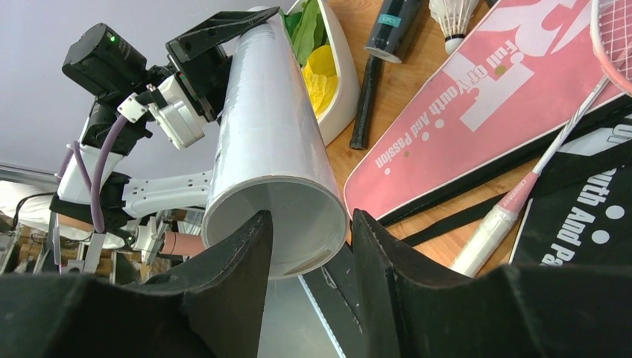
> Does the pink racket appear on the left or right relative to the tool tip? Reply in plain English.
Easy: right.
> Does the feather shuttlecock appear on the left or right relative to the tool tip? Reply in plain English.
Easy: right.
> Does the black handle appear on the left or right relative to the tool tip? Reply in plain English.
Easy: right.
